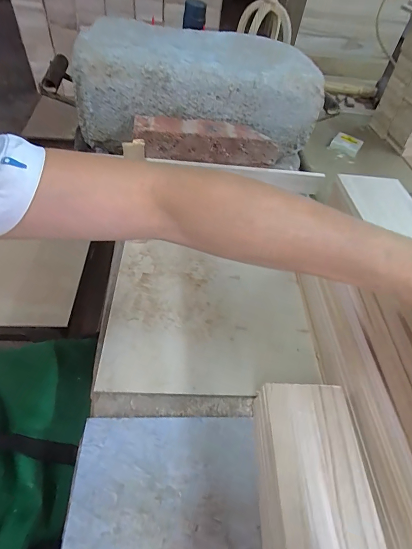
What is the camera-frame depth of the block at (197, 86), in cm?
48.3
